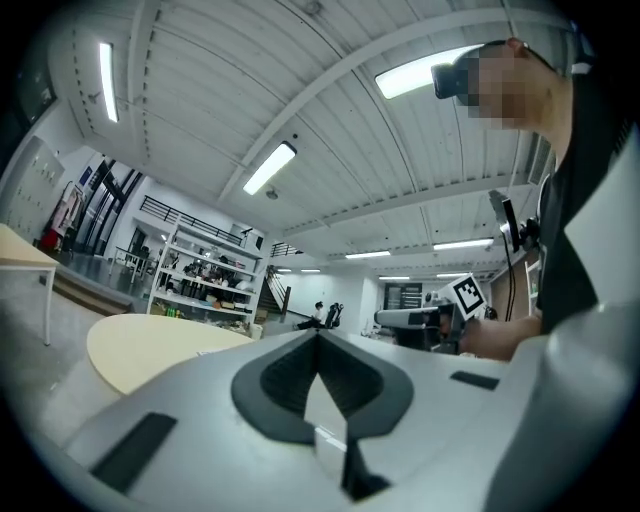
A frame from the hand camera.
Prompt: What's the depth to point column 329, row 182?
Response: Estimated at 7.4 ft.

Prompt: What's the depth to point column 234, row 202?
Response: Estimated at 10.5 ft.

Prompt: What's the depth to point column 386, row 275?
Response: Estimated at 18.9 ft.

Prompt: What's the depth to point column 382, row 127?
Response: Estimated at 4.2 ft.

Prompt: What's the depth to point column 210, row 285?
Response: Estimated at 7.9 ft.

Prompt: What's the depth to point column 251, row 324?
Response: Estimated at 9.2 ft.

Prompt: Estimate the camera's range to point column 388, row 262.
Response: 17.2 ft or so.

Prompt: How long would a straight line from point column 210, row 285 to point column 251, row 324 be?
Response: Roughly 3.7 ft.

